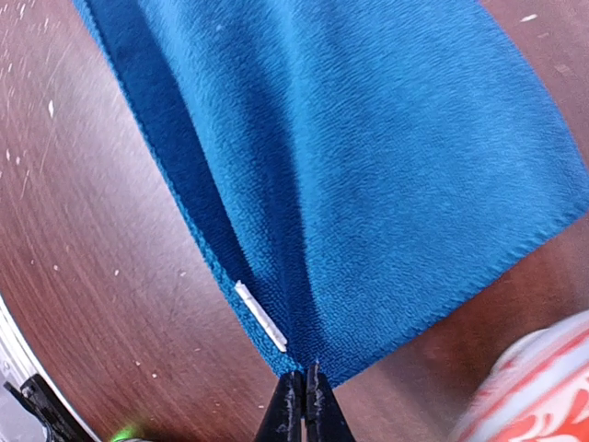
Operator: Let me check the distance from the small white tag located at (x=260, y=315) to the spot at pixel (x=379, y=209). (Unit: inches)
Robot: 2.4
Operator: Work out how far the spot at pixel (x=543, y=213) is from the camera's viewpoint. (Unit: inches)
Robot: 3.6
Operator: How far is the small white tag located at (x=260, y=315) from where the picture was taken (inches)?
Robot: 4.6
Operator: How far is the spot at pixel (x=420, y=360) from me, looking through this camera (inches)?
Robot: 4.5
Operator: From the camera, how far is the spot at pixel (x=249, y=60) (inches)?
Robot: 4.1
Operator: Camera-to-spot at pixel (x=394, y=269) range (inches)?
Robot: 4.2
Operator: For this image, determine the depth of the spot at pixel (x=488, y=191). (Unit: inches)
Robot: 3.8
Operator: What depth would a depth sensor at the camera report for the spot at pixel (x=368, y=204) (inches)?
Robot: 4.2
